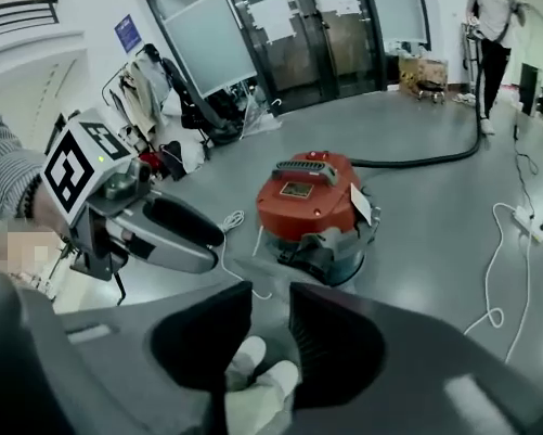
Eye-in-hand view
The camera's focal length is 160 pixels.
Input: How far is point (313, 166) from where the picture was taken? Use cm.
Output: ~29.5 cm
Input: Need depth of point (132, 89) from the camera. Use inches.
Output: ~46.8 in
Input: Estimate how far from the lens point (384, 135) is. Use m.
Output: ~1.070 m
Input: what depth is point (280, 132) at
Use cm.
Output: ~165.4 cm
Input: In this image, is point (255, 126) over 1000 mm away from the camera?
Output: yes
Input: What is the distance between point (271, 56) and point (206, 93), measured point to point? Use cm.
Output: ~103.5 cm
